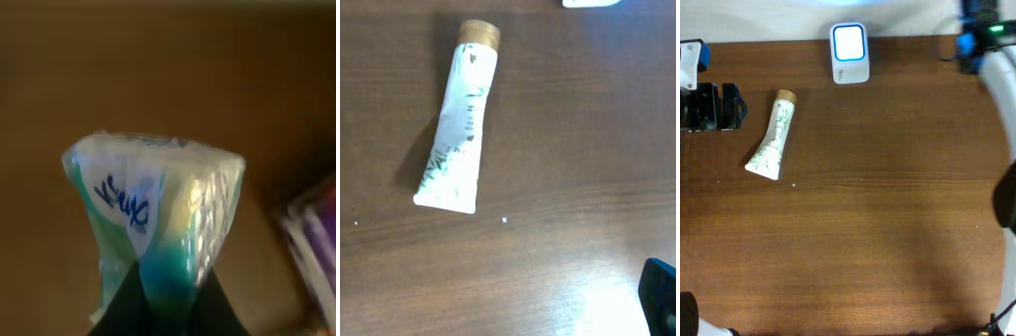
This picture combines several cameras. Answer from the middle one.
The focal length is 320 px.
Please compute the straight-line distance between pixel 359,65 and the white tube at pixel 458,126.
13.8 centimeters

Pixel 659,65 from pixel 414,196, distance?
38.7 centimeters

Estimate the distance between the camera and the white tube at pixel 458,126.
34.9 centimeters

